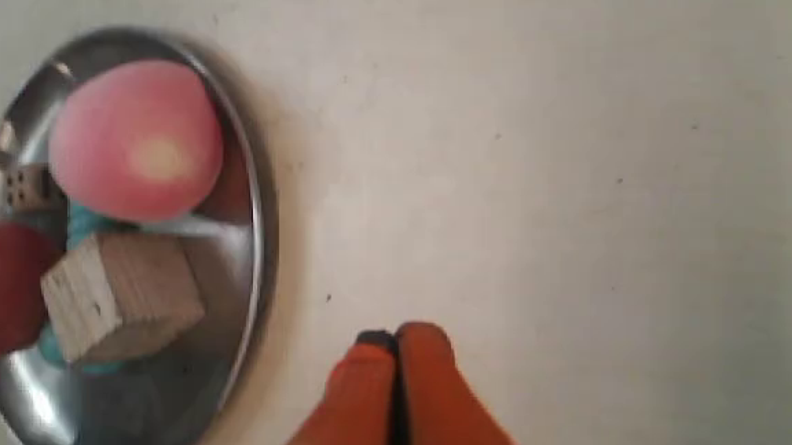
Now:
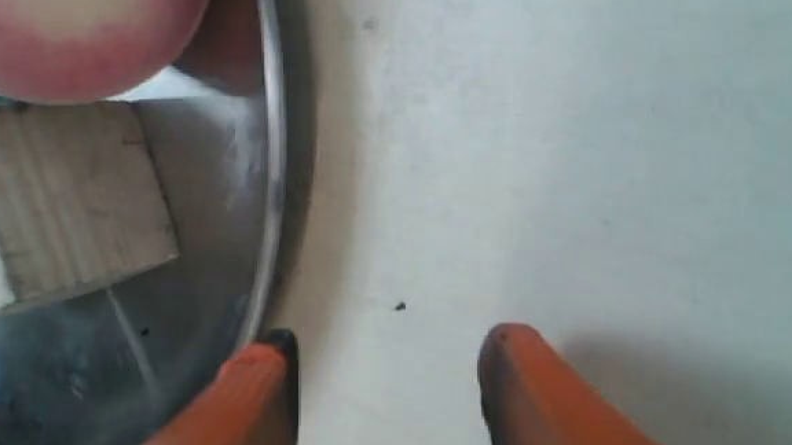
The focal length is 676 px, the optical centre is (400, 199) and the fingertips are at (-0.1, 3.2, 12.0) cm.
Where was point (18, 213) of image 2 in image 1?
[122, 282]
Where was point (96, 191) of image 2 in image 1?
[160, 275]
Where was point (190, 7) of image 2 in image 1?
[212, 170]
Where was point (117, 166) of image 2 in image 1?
[170, 263]
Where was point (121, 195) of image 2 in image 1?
[173, 277]
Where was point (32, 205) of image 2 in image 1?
[129, 279]
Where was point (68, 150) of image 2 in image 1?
[145, 254]
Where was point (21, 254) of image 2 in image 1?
[125, 302]
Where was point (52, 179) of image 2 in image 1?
[138, 268]
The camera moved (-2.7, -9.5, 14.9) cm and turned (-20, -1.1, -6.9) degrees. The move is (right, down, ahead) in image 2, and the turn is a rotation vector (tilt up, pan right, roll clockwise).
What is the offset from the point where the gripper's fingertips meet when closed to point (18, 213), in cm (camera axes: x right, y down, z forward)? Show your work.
In image 1: (122, 282)
Lens distortion: small
Corrected for the turn = (122, 282) rotated by (20, 1.1, 6.9) degrees = (136, 9)
Disparity in y = 9 − 213 = -204 px
Pixels from centre = 9 − 199 = -190 px
Depth = (focal length × move down − pixels from centre × move ahead) / disparity = (676 × (-9.5) − (-190) × 14.9) / (-204) = (-6422 − (-2831)) / (-204) = -3591 / (-204) = 17.6 cm
Right of the camera = (x − centre x) × depth / focal length = (18 − 400) × 17.6 / 676 = -9.9 cm
Down from the camera = (y − centre y) × depth / focal length = (213 − 199) × 17.6 / 676 = 0.4 cm
From the fingertips = (right, down, depth) − fingertips = (-9.9, 0.4, 17.6) − (-0.1, 3.2, 12.0) = (-9.8, -2.8, 5.6) cm
Would the fingertips close on that exact spot? no
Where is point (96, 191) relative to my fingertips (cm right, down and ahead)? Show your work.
In image 1: (160, 275)
Lens distortion: small
Corrected for the turn = (160, 275) rotated by (20, 1.1, 6.9) degrees = (175, 7)
Disparity in y = 7 − 191 = -184 px
Pixels from centre = 7 − 199 = -192 px
Depth = (focal length × move down − pixels from centre × move ahead) / disparity = (676 × (-9.5) − (-192) × 14.9) / (-184) = (-6422 − (-2860.8)) / (-184) = -3561.2 / (-184) = 19.4 cm
Right of the camera = (x − centre x) × depth / focal length = (96 − 400) × 19.4 / 676 = -8.7 cm
Down from the camera = (y − centre y) × depth / focal length = (191 − 199) × 19.4 / 676 = -0.2 cm
From the fingertips = (right, down, depth) − fingertips = (-8.7, -0.2, 19.4) − (-0.1, 3.2, 12.0) = (-8.6, -3.4, 7.4) cm
Would the fingertips close on that exact spot? no
